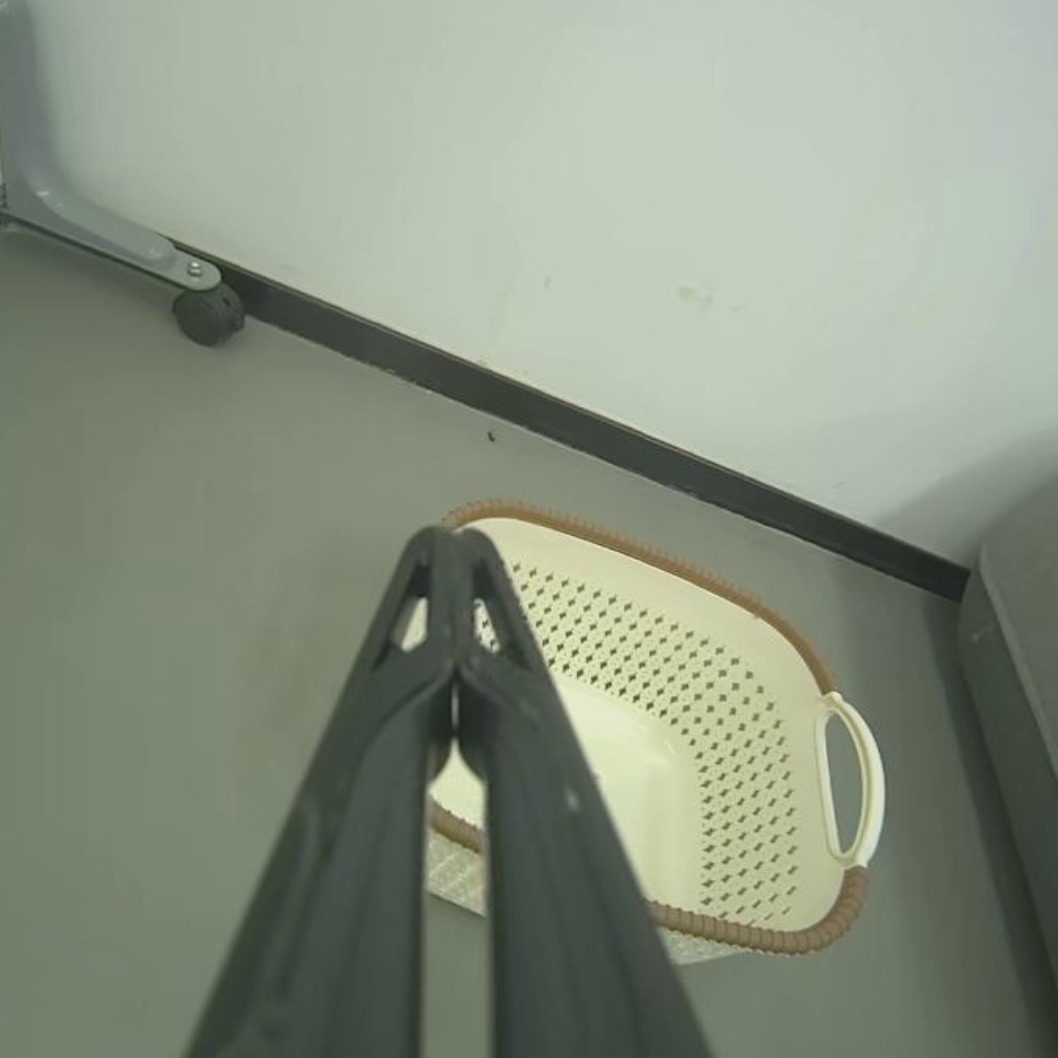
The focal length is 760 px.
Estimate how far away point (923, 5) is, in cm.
48.8
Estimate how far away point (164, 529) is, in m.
0.580
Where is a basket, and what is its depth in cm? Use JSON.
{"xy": [703, 701], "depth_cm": 57.2}
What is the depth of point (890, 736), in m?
0.674
